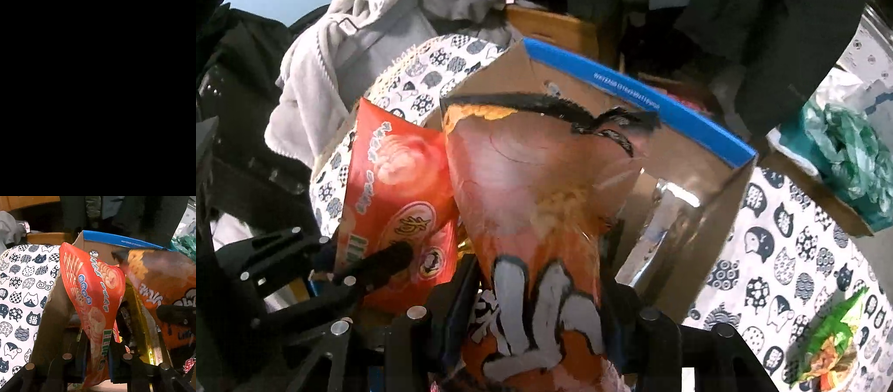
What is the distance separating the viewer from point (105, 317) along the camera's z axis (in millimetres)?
87

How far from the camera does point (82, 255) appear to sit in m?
0.10

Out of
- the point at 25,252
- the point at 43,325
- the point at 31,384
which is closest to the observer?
the point at 31,384

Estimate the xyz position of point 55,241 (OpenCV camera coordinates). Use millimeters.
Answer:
(-262, -331, 688)

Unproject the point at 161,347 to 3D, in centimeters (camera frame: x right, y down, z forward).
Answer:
(10.8, 8.9, 17.4)

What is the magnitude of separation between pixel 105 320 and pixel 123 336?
135mm

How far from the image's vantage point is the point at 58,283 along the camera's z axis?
0.16 meters

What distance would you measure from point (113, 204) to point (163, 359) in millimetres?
558

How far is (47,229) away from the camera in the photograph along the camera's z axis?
681 millimetres

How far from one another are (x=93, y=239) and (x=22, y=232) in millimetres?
577

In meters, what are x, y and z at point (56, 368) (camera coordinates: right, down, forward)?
(-0.025, 0.045, 0.062)

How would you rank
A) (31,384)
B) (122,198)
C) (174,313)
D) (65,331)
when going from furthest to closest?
(122,198) > (65,331) > (174,313) > (31,384)

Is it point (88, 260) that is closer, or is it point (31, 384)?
point (31, 384)

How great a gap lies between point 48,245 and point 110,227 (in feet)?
1.08

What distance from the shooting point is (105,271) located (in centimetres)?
10.3

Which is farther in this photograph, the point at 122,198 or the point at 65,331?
the point at 122,198

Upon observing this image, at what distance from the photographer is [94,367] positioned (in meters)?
0.09

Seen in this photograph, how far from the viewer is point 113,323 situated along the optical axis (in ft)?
0.30

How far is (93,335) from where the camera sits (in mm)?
83

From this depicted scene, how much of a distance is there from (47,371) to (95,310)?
5.4 centimetres

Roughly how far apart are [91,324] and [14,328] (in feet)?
0.81

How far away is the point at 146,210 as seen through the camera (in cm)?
45.7
